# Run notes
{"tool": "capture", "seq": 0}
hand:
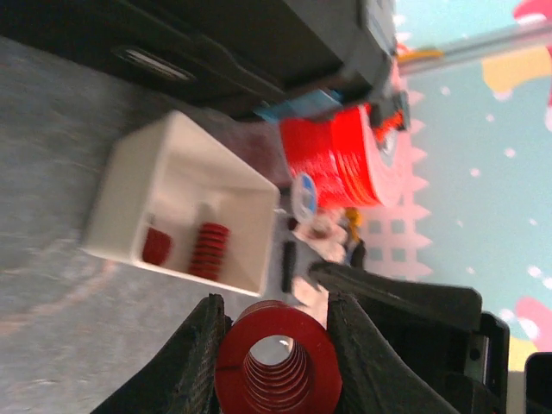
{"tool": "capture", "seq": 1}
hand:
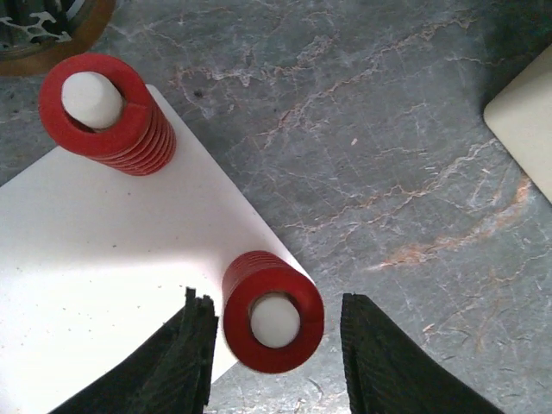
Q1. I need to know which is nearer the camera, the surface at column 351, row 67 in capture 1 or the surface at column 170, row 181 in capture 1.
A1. the surface at column 170, row 181 in capture 1

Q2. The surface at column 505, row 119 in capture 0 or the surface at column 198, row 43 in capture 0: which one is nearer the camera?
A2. the surface at column 198, row 43 in capture 0

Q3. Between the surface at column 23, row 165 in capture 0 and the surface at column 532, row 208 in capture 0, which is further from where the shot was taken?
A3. the surface at column 532, row 208 in capture 0

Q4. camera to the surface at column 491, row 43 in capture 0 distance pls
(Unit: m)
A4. 0.625m

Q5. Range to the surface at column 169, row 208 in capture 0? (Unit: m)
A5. 0.308m

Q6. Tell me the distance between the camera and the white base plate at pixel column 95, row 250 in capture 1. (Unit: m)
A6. 0.142m

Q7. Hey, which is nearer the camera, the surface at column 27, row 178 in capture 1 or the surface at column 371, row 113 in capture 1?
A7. the surface at column 27, row 178 in capture 1

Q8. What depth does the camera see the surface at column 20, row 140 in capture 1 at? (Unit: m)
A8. 0.154m

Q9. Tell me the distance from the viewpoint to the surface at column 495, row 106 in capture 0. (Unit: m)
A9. 0.641m

